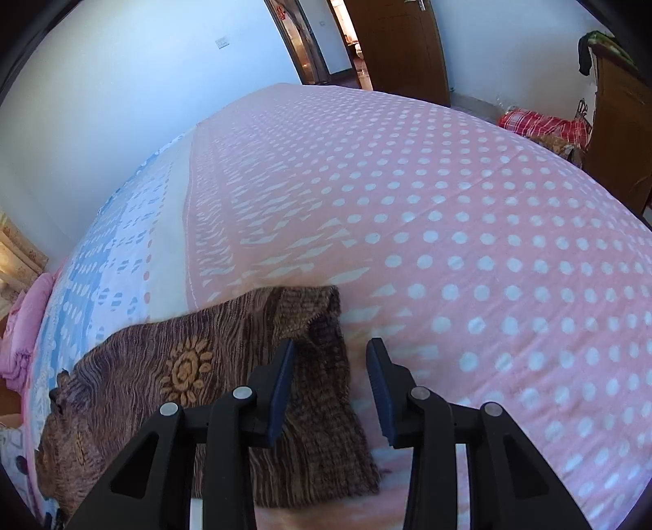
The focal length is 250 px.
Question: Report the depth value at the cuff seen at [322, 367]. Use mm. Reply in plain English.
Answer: The cuff seen at [322, 367] sits 120mm from the camera.

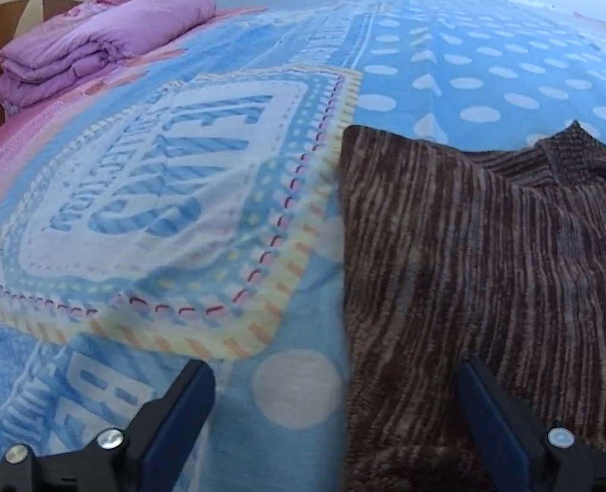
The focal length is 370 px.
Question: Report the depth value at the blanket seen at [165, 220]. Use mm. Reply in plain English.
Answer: The blanket seen at [165, 220] sits 194mm from the camera.

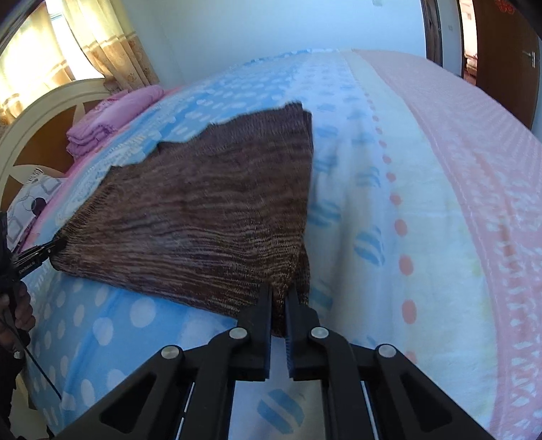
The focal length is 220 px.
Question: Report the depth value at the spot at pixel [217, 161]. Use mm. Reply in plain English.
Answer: The spot at pixel [217, 161] sits 251mm from the camera.

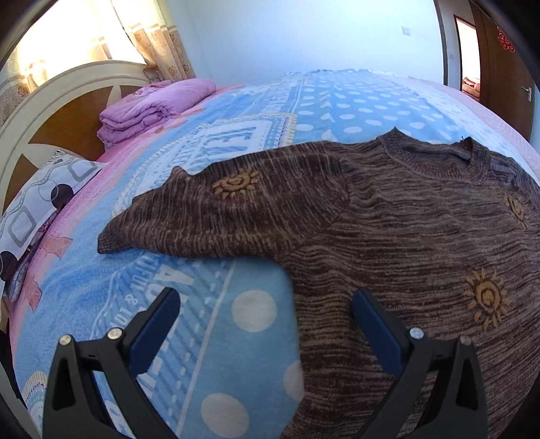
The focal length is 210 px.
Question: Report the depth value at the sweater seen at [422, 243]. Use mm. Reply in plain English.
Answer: The sweater seen at [422, 243] sits 124mm from the camera.

